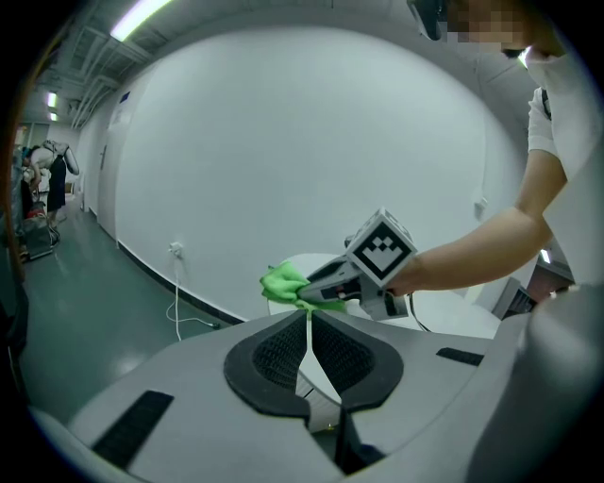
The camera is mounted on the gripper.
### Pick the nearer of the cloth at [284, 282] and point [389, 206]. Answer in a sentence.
Comparing the cloth at [284, 282] and point [389, 206], the smaller distance from the camera belongs to the cloth at [284, 282].

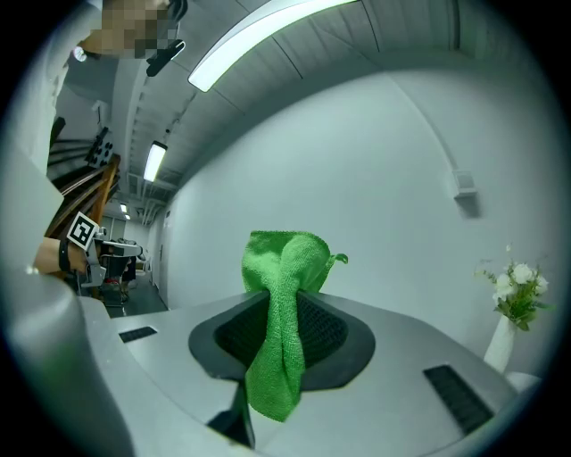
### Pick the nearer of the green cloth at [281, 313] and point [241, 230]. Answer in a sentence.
Comparing the green cloth at [281, 313] and point [241, 230], the smaller distance from the camera belongs to the green cloth at [281, 313].

